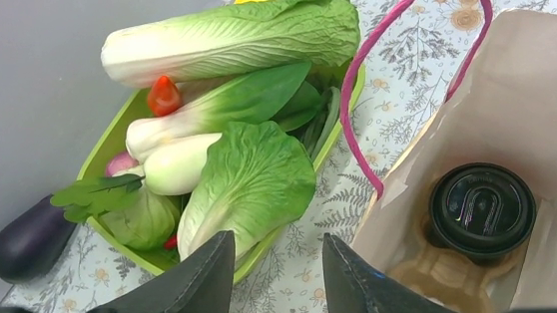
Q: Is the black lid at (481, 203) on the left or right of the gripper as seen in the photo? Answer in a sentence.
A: Measured against the claw, the black lid at (481, 203) lies right.
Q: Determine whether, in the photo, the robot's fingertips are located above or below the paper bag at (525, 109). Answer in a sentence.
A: The robot's fingertips appear below the paper bag at (525, 109) in the photo.
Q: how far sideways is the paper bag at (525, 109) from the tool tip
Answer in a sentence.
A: The side offset from the fingertips to the paper bag at (525, 109) works out to 18.1 centimeters right.
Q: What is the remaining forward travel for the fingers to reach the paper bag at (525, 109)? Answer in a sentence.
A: The approach-axis offset between the TCP and the paper bag at (525, 109) is 15.2 centimeters.
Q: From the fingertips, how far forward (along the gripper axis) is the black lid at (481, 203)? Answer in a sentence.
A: The black lid at (481, 203) lies ahead of the gripper tips, along the gripper axis, by 13.7 centimeters.
